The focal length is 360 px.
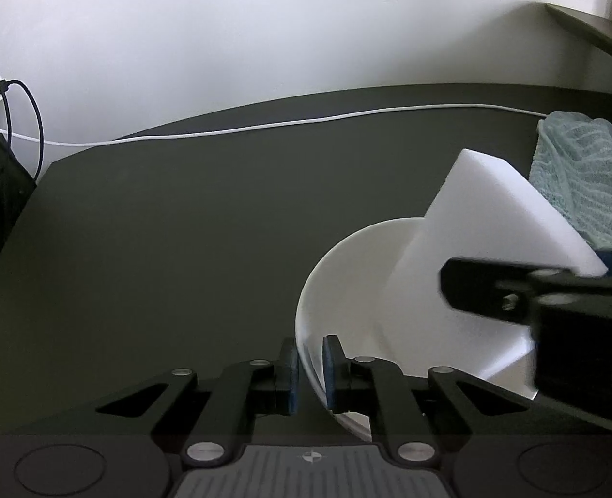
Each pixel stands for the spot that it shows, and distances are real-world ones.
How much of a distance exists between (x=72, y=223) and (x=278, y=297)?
287 millimetres

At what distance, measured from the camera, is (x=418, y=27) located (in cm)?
44.0

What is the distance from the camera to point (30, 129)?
0.49 m

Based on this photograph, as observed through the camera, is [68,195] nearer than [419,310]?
No

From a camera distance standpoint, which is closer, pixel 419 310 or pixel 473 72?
pixel 419 310

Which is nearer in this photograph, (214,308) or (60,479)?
(60,479)

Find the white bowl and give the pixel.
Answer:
[337, 278]

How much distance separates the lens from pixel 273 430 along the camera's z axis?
0.20 m

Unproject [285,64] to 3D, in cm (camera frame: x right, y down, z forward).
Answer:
(-3.0, -26.9, 48.0)

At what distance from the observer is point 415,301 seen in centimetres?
19.3

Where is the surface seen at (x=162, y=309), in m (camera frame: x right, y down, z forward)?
(-0.115, 0.048, 0.274)

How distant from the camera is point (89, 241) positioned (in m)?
0.34

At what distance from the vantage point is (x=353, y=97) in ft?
1.53

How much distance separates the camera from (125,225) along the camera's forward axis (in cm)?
35.0

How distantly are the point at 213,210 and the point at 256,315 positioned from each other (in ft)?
0.43

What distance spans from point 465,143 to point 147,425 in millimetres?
403

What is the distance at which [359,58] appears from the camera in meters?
0.48

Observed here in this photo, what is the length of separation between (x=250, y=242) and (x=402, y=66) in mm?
379

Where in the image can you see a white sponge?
(463, 249)

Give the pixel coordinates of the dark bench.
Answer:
(153, 230)
